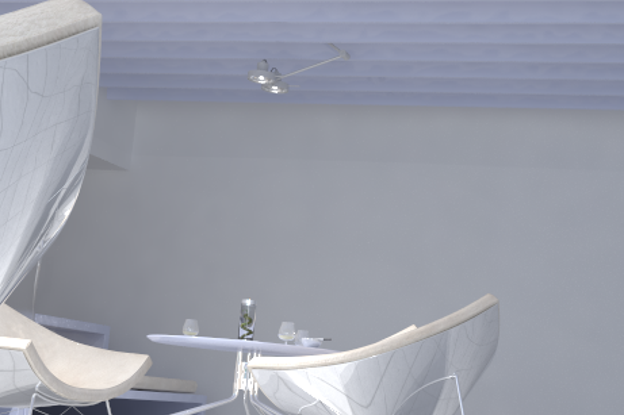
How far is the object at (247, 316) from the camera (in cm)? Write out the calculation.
Edges: (249, 298), (245, 340)
True span ≈ 17.3 cm
Apparent span = sqrt((249 - 245)^2 + (340 - 298)^2) = 42 px
Focal length ≈ 1200 px
Depth = focal length * true span / apparent span = 1200 * 17.3 / 42 = 494.3 cm
